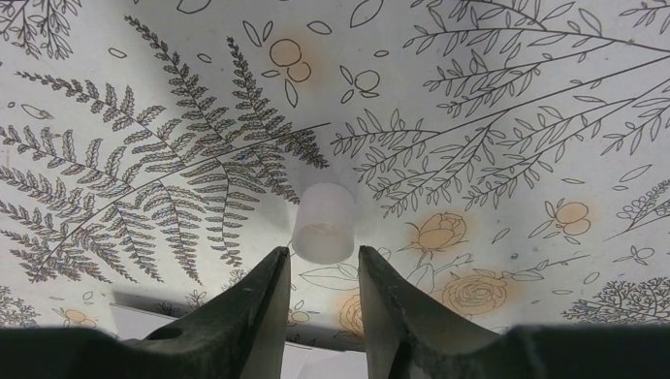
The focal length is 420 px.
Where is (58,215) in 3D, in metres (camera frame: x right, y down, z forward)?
(-0.110, 0.010, 0.162)

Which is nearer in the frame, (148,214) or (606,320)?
(148,214)

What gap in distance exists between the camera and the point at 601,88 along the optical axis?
0.388 ft

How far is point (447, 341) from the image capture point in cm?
6.9

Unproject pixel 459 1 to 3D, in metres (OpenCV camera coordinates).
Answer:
(0.031, -0.047, 0.107)

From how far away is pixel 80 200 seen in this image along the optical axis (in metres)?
0.157

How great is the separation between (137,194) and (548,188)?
0.474 feet

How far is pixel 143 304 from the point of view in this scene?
19.5 cm

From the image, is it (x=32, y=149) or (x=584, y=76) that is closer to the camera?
(x=584, y=76)

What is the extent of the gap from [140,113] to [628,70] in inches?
5.61

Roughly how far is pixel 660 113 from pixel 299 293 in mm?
141

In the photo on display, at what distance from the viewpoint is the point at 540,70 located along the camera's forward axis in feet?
0.382

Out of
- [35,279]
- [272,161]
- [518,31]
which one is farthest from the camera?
[35,279]

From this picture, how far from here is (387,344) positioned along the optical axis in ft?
0.274

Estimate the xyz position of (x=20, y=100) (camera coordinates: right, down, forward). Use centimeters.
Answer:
(-10.1, -2.9, 13.2)

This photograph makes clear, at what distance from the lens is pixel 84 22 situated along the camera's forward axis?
0.116 m

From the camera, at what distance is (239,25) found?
11.4 cm

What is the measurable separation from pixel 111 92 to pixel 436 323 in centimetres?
11.5

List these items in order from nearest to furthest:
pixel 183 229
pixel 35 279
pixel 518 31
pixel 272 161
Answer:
pixel 518 31 < pixel 272 161 < pixel 183 229 < pixel 35 279

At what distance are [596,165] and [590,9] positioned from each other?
0.050 metres

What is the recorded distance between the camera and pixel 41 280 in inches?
7.44

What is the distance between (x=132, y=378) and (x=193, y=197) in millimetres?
119

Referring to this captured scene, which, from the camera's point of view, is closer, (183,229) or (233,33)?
(233,33)
